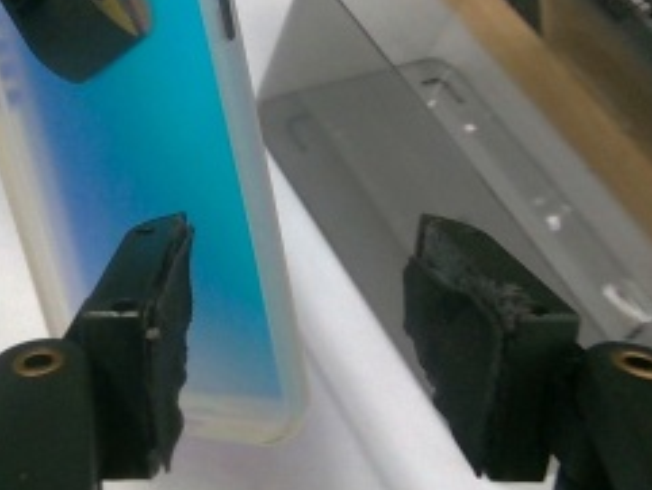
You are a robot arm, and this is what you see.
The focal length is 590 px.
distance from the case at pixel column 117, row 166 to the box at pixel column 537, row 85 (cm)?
30.2 centimetres.
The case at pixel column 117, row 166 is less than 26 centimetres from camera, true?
Yes.
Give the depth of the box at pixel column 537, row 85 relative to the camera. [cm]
37.2 centimetres.
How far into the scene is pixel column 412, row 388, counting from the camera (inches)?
10.7 inches.
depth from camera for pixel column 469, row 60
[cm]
40.8 centimetres.
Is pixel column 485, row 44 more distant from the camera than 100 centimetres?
No.
